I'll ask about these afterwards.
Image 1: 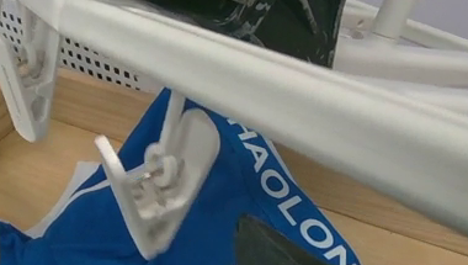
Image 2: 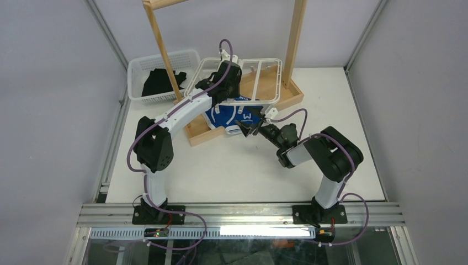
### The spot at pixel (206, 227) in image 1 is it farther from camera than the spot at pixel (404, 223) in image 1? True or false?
false

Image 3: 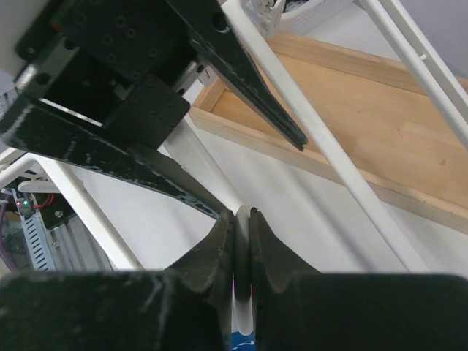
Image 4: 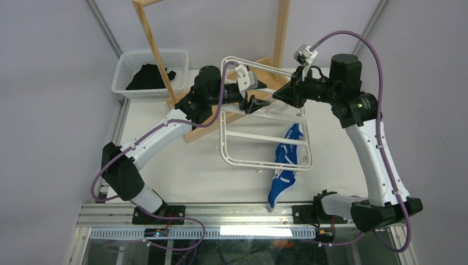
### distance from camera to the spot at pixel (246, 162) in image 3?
The camera is 57.8 centimeters from the spot at pixel (246, 162) in image 3.

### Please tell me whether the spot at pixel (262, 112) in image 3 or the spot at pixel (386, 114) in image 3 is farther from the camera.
The farther one is the spot at pixel (386, 114) in image 3.

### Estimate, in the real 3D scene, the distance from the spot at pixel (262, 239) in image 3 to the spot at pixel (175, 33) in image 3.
~11.3 centimeters

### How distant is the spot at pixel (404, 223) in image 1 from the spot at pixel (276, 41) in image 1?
About 28.6 centimeters apart.

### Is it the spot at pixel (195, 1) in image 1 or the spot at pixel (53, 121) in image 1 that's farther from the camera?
That's the spot at pixel (53, 121) in image 1.

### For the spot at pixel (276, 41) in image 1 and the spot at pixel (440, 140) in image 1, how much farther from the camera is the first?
7.7 centimeters.

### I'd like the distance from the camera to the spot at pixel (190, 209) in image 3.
It's roughly 56.4 centimeters from the lens.

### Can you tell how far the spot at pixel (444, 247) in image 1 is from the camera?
Looks like 42.8 centimeters.

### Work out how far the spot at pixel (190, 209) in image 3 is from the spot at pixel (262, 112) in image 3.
Close to 41.1 centimeters.

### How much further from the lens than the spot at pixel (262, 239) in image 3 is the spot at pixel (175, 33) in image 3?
I'd say 5.6 centimeters.

